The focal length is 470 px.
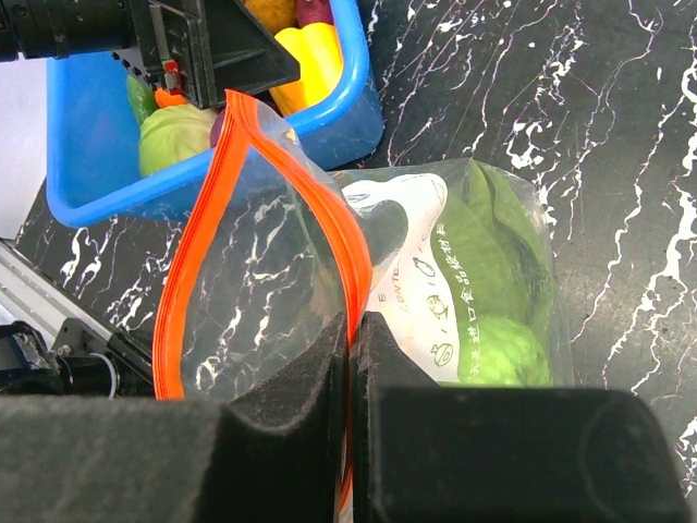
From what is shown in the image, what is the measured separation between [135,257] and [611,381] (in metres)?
0.492

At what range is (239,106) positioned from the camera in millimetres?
187

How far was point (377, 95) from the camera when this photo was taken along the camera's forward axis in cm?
41.4

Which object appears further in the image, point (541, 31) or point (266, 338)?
point (541, 31)

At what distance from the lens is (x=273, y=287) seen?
202 mm

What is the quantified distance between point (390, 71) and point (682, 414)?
36.8cm

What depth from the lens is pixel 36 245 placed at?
0.633m

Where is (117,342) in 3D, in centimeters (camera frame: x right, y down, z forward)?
(-25.4, 9.0, 53.5)

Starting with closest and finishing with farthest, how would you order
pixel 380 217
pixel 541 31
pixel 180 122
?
pixel 380 217 → pixel 541 31 → pixel 180 122

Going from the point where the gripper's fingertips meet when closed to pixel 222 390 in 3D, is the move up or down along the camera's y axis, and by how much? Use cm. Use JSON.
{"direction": "down", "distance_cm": 3.8}

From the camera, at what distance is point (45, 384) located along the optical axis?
426mm

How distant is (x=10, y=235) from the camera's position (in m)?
0.675

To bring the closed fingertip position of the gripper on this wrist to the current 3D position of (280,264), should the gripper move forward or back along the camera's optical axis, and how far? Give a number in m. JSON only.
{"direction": "forward", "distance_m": 0.050}

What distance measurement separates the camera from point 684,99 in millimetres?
331

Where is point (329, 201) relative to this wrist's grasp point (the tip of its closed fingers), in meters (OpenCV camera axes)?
(-0.007, -0.037, -0.006)

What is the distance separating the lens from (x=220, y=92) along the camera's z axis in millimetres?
298

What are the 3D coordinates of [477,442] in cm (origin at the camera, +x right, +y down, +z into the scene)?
(0.9, 1.2, 3.1)

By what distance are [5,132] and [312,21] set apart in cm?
47.5

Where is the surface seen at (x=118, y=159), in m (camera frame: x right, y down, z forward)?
(-0.228, -0.101, 0.484)

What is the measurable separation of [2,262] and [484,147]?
2.111 feet

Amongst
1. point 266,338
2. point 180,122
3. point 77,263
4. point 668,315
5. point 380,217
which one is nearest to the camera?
point 380,217

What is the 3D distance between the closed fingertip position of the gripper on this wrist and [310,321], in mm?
46

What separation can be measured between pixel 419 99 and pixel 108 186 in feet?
0.999

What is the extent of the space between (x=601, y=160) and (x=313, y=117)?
220mm

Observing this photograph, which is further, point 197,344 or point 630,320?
point 630,320

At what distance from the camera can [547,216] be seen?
360 mm

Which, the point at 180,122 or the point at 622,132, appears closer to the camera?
the point at 622,132
